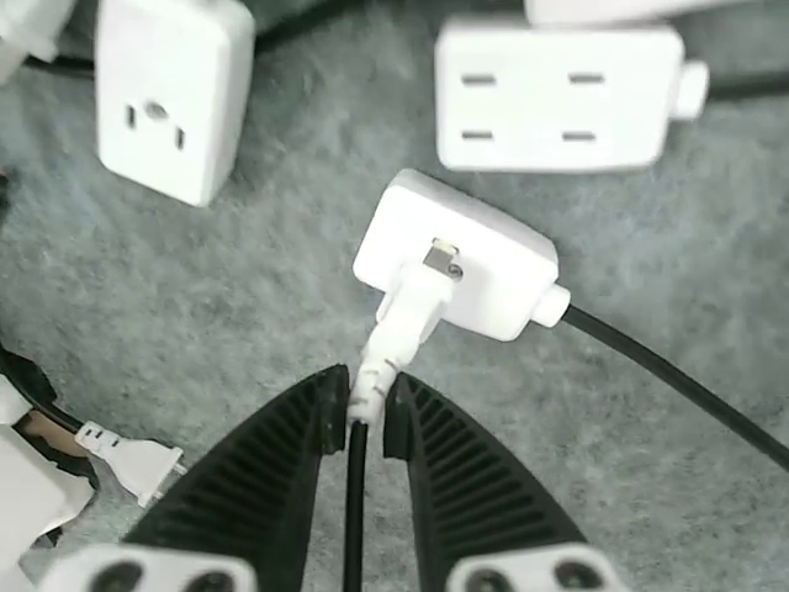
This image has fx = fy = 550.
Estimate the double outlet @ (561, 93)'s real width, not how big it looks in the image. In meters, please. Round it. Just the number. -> 0.03
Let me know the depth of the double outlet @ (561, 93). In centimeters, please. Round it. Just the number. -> 13
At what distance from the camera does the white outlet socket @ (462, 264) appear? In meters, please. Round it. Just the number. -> 0.15
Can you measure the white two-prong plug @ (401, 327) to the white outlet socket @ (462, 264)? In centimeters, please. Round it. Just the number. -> 3
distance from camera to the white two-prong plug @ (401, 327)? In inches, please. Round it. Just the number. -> 5
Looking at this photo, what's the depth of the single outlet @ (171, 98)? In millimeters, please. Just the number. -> 135
